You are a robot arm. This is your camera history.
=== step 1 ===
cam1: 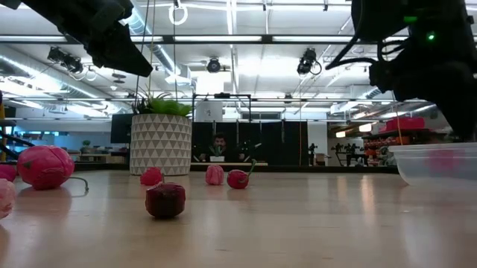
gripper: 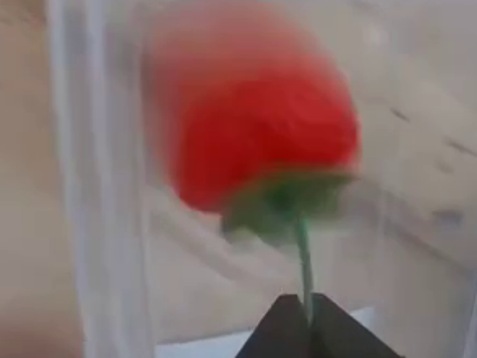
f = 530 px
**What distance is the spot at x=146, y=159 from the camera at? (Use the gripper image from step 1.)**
6.1 inches

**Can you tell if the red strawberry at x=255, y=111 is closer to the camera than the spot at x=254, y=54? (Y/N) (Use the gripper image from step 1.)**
Y

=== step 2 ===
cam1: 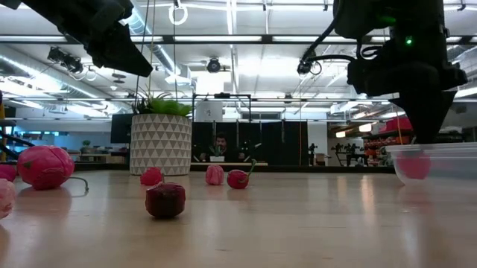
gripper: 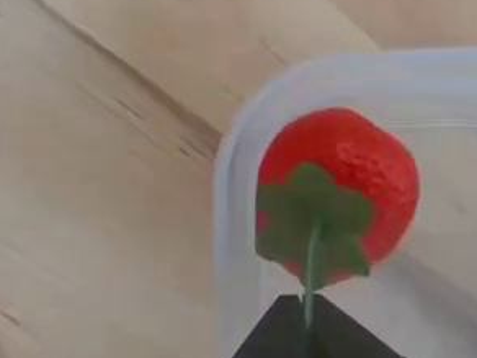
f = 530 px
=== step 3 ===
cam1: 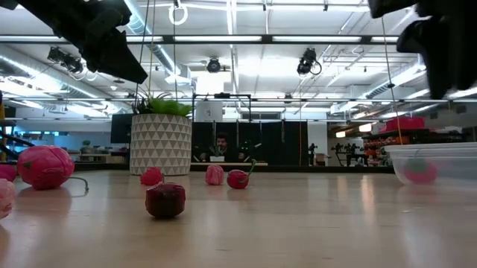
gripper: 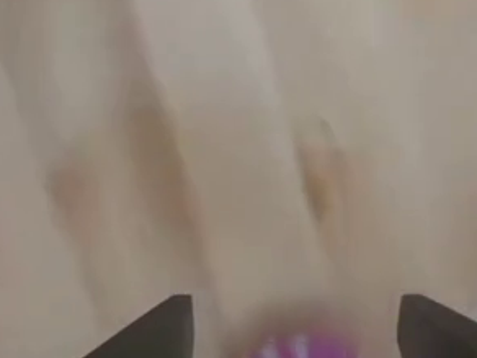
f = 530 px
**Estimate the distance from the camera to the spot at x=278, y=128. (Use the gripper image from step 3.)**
7.8 inches

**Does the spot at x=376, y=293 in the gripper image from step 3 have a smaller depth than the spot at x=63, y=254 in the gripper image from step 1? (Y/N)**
N

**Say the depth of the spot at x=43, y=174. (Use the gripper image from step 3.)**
7.8 inches

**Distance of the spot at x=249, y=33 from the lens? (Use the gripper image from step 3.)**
7.7 inches

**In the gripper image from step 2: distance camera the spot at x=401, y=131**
6.3 inches

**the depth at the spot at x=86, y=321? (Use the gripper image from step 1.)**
6.4 inches

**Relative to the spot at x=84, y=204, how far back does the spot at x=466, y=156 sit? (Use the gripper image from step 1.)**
1.5 inches

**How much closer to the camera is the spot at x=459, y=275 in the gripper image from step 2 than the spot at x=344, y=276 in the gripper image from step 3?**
1.2 inches

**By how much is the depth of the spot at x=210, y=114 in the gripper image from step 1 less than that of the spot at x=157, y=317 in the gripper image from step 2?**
0.9 inches

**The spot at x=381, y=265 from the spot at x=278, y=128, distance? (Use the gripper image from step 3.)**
2.7 inches

